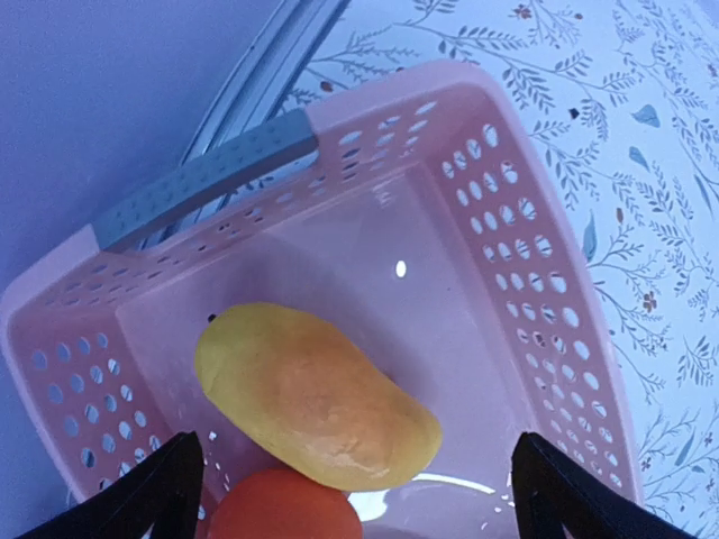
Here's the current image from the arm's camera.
Prompt: Tell me how far it is between the yellow fruit @ (316, 393) and the spot at (507, 194). (in centimetres)
Response: Just about 10.4 centimeters.

Prompt: How far does the spot at (588, 135) lie from the point of view of this shot? (in centimetres)
Response: 20.6 centimeters from the camera.

Prompt: Estimate the real-world distance between the spot at (338, 222) and the spot at (575, 99). (in centimetres)
Response: Close to 17.5 centimeters.

Prompt: Let me know the depth of the spot at (338, 222). (in centimetres)
Response: The depth is 19.2 centimeters.

Prompt: From where the camera is, is the spot at (53, 283) the more distant one compared to the spot at (675, 233)?
Response: nope

Prompt: the depth at the spot at (199, 67)? (in centimetres)
Response: 19.2 centimeters.

